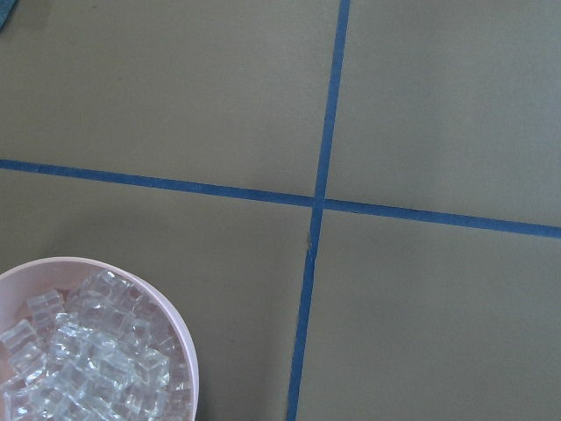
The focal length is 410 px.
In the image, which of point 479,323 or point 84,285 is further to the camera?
point 479,323

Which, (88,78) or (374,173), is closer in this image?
(374,173)

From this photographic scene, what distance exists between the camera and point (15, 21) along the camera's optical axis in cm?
43.8

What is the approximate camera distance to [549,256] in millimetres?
369

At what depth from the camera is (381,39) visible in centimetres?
40.4

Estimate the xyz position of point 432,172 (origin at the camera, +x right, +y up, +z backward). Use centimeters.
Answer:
(14.4, 3.5, -38.5)

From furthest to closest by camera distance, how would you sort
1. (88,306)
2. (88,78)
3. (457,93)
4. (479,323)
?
(88,78)
(457,93)
(479,323)
(88,306)

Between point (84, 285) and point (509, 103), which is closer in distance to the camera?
point (84, 285)

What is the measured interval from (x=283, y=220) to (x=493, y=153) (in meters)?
0.21

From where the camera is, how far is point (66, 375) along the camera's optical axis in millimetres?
327

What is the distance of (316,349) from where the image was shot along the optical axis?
0.38 meters

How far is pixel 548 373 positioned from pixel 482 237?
13.1 centimetres

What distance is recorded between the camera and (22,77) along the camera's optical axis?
16.92 inches

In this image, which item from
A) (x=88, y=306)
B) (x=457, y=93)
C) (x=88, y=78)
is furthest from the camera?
(x=88, y=78)

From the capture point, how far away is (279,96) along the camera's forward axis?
40.5 cm

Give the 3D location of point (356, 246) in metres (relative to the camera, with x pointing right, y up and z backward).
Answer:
(0.071, -0.035, -0.383)

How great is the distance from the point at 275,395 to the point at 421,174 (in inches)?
9.74

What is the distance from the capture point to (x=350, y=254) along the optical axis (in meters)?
0.38

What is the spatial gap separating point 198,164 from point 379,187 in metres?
0.18

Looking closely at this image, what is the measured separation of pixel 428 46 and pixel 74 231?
39.7 cm

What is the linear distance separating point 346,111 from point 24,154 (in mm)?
333

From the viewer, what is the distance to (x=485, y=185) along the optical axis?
38.0 centimetres

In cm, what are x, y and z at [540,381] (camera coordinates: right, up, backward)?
(23.0, -15.3, -35.7)
